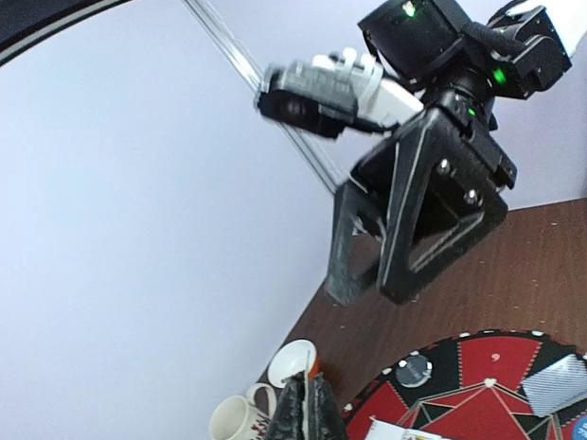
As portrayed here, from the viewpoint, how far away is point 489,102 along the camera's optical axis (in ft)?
0.637

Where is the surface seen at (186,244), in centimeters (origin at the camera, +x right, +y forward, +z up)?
(-23.7, 67.4, -5.3)

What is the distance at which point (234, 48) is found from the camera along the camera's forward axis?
31.15 inches

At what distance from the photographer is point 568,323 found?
0.332 meters

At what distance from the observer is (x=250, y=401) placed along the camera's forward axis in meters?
0.474

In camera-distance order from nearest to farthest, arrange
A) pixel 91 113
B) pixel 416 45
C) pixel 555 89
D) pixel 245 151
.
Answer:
1. pixel 416 45
2. pixel 555 89
3. pixel 91 113
4. pixel 245 151

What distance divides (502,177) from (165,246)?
63.8 centimetres

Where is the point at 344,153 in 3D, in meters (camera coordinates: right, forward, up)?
(0.141, 0.869, 0.185)

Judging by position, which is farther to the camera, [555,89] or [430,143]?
[555,89]

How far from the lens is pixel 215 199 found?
2.415 ft

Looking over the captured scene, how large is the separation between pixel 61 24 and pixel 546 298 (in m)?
1.554

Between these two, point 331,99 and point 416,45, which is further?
point 416,45

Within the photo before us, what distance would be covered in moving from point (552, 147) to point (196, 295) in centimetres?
83.0

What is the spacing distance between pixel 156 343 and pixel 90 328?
144 mm

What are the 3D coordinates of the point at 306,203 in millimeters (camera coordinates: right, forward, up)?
(36, 902, 46)

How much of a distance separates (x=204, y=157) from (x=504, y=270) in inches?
27.27

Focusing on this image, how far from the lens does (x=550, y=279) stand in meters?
0.410

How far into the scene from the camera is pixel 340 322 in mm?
694

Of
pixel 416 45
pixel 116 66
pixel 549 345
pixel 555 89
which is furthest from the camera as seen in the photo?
pixel 116 66

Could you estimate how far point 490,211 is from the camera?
5.42 inches

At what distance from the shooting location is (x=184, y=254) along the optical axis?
0.668 metres

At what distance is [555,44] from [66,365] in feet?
2.677

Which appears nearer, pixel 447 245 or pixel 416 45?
pixel 447 245
